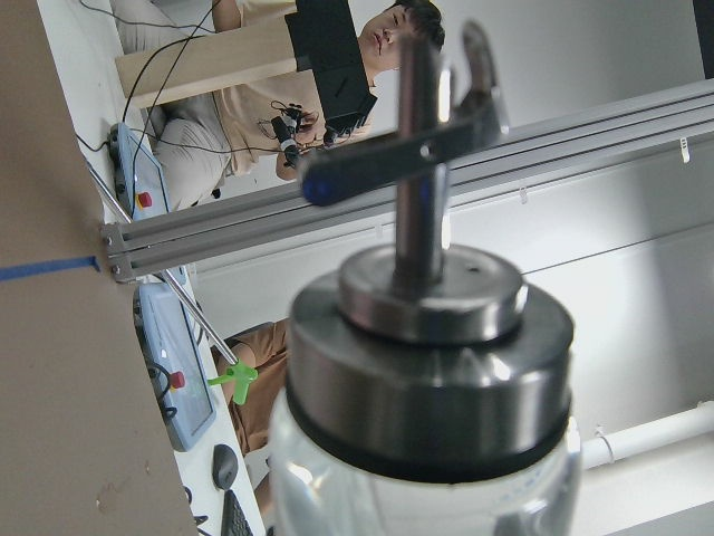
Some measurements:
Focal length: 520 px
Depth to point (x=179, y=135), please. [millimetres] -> 1482
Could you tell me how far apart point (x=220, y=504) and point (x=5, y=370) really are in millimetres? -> 823
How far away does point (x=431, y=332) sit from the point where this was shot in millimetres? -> 192
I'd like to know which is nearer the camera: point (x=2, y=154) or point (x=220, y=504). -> point (x=2, y=154)
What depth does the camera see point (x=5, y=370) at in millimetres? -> 369
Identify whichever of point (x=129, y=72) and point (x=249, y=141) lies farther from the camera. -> point (x=249, y=141)
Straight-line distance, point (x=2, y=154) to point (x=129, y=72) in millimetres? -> 835
